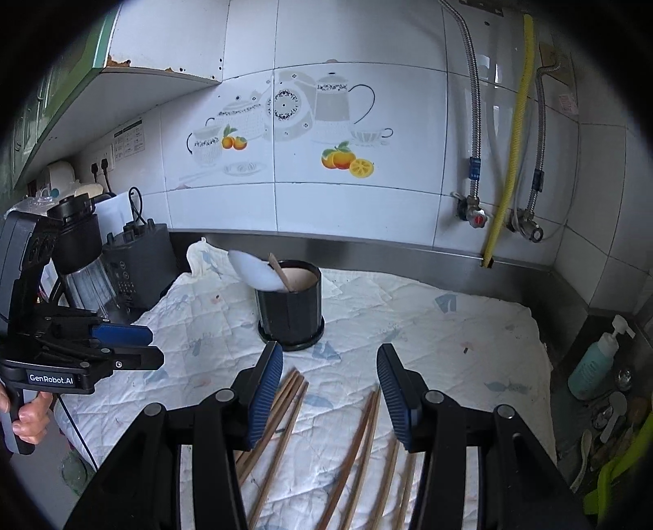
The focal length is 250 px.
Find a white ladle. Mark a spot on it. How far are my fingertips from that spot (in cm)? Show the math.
Where the fingertips would meet: pixel (330, 350), depth ≈ 12.9 cm
White ladle: pixel (255, 271), depth ≈ 27.3 cm
Forward = object depth - fingertip depth = 27.3 - 12.9 = 14.4 cm
Right of the fingertips ≈ -8.3 cm
Down from the fingertips ≈ -4.8 cm
Straight-line distance = √(forward² + right² + down²) = √(14.4² + (-8.3)² + (-4.8)²) = 17.3 cm
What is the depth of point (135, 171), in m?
0.528
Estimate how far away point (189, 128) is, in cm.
44.6
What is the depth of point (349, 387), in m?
0.328
